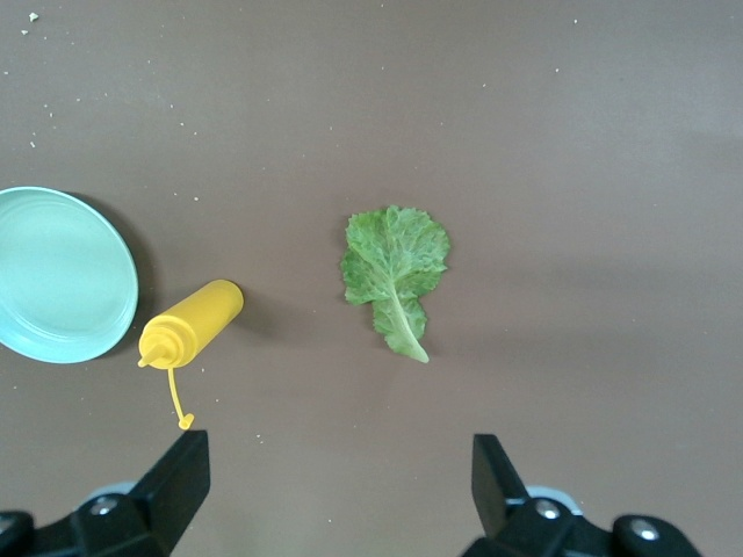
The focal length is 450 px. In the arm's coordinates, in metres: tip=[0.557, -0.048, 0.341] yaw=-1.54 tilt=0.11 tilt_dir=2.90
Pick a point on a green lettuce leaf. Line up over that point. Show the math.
Green lettuce leaf: at (392, 266)
Where the gripper would land: (370, 268)
Gap right in the picture ≈ 0.023 m
Gap up in the picture ≈ 0.003 m
Picture right, in the arm's axes = (cos(yaw), sin(yaw)) = (cos(-1.54), sin(-1.54)) = (0.031, -1.000)
Picture up, in the arm's axes = (-sin(yaw), cos(yaw)) = (1.000, 0.031)
Move = gap right × picture right + gap up × picture up = 0.023 × (0.031, -1.000) + 0.003 × (1.000, 0.031) = (0.004, -0.023) m
Goal = tip + move = (0.557, -0.048) + (0.004, -0.023) = (0.561, -0.071) m
Length of the move = √(0.004² + (-0.023)²) = 0.023 m
Lined up before the move (within 0.02 m)? 0.023 ≥ 0.02, so no
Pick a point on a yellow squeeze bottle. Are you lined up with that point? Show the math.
Yellow squeeze bottle: at (177, 333)
Where the gripper would land: (370, 268)
Gap right in the picture ≈ -0.156 m
Gap up in the picture ≈ -0.028 m
Picture right, in the arm's axes = (cos(yaw), sin(yaw)) = (cos(-1.54), sin(-1.54)) = (0.031, -1.000)
Picture up, in the arm's axes = (-sin(yaw), cos(yaw)) = (1.000, 0.031)
Move = gap right × picture right + gap up × picture up = -0.156 × (0.031, -1.000) + (-0.028) × (1.000, 0.031) = (-0.033, 0.155) m
Goal = tip + move = (0.557, -0.048) + (-0.033, 0.155) = (0.524, 0.107) m
Length of the move = √((-0.033)² + 0.155²) = 0.158 m
Lined up (within 0.02 m)? 0.158 ≥ 0.02, so no
